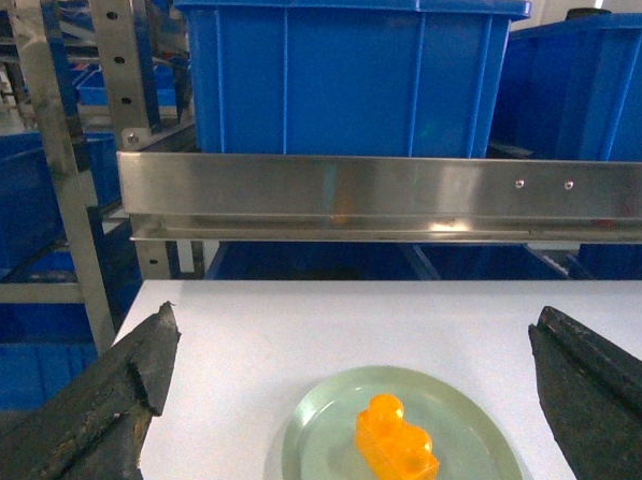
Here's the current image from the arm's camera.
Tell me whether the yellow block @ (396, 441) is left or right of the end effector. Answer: Right
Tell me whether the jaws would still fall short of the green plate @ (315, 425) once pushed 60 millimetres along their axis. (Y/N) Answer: Y
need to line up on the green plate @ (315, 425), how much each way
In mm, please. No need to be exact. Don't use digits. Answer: Three millimetres to the left, two hundred sixty millimetres down
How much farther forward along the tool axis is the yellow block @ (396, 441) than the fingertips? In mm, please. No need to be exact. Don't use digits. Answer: One hundred thirteen millimetres
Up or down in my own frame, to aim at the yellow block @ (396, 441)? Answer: Down
